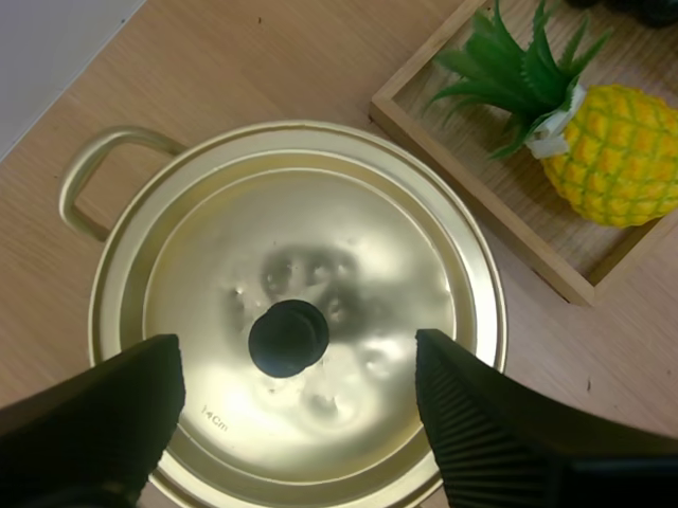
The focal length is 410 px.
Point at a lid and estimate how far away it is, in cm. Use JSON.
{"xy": [316, 214], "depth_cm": 17.0}
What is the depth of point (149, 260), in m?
0.171
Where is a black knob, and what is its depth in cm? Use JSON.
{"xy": [290, 336], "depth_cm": 14.0}
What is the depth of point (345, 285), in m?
0.165
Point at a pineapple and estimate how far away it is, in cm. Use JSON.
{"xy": [610, 161], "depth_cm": 17.5}
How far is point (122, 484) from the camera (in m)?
0.086
